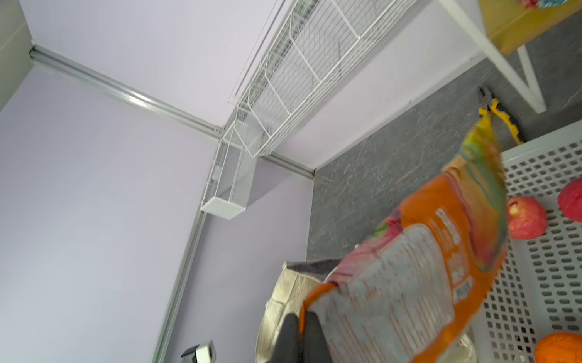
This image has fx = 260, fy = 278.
For pixel (431, 86) versus pixel (307, 17), closer to the camera is pixel (307, 17).
In terms of distance to the camera, between pixel (136, 304) and pixel (570, 264) the larger belongs to pixel (136, 304).
Pixel (201, 183) sits 89 cm from the camera.
